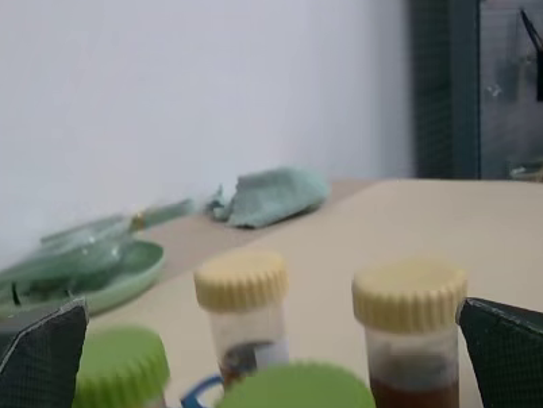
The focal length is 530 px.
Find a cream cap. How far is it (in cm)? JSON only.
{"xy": [408, 296], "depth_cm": 14.8}
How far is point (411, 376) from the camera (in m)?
0.157
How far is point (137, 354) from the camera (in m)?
0.142
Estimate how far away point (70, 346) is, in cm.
9.2
